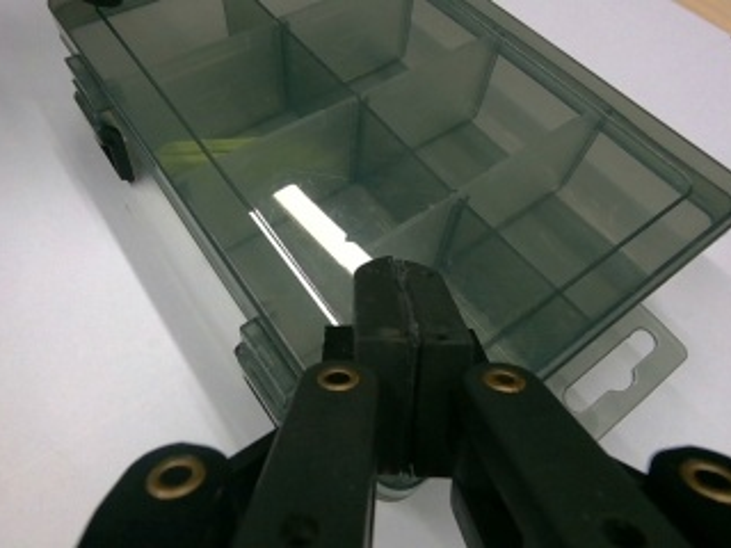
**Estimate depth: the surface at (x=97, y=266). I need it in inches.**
6.6 in from the camera.

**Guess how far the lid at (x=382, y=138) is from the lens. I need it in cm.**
Close to 15.8 cm.

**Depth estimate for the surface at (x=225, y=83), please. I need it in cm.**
It's about 18.1 cm away.

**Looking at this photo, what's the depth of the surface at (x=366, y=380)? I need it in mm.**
I'd say 71 mm.

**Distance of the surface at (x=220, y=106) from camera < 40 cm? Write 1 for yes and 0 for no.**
1

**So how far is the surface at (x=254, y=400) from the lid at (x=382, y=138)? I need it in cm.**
Close to 9.1 cm.

